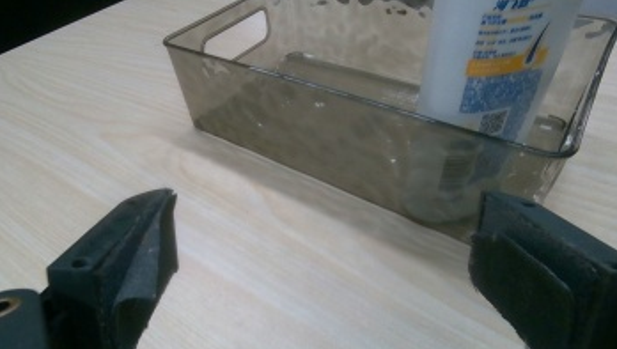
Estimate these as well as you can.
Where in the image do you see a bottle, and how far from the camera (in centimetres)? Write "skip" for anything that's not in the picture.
497,50, 15.7 centimeters
